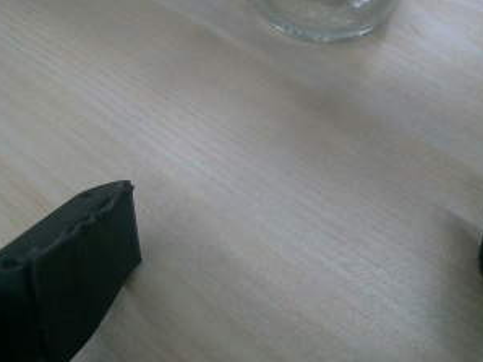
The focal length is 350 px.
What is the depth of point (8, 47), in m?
0.134
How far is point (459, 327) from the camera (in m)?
0.091
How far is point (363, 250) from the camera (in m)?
0.099
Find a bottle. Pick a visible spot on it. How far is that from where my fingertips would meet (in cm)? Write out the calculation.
Where the fingertips would meet: pixel (302, 187), depth ≈ 11.2 cm
Bottle: pixel (324, 7), depth ≈ 14.1 cm
Ahead = object depth − fingertip depth = 14.1 − 11.2 = 2.9 cm
Right of the fingertips ≈ 1.1 cm
Down from the fingertips ≈ -7.1 cm
Distance = √(ahead² + right² + down²) = √(2.9² + 1.1² + (-7.1)²) = 7.7 cm
